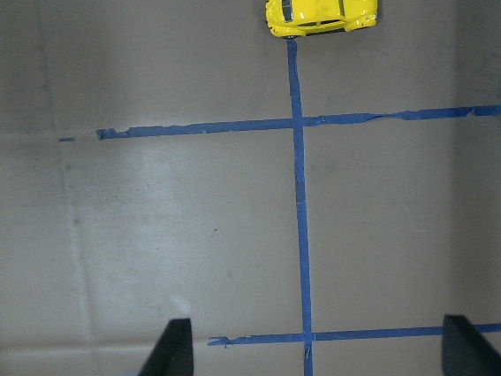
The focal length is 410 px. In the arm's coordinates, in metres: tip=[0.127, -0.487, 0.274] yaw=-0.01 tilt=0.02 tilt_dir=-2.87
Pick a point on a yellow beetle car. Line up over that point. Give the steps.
Yellow beetle car: at (329, 5)
Going straight down, the gripper lands at: (303, 206)
Gap right in the image: about 0.026 m
Gap up in the image: about 0.192 m
Image right, in the arm's axes = (cos(yaw), sin(yaw)) = (cos(-0.01), sin(-0.01)) = (1.000, -0.010)
Image up, in the arm's axes = (-sin(yaw), cos(yaw)) = (0.010, 1.000)
Move = gap right * image right + gap up * image up = 0.026 * (1.000, -0.010) + 0.192 * (0.010, 1.000) = (0.028, 0.192) m
Target = tip + move = (0.127, -0.487) + (0.028, 0.192) = (0.155, -0.295) m
Distance to move = sqrt(0.028^2 + 0.192^2) = 0.194 m
Lined up before moving (within 0.02 m)? 0.194 >= 0.02, so no
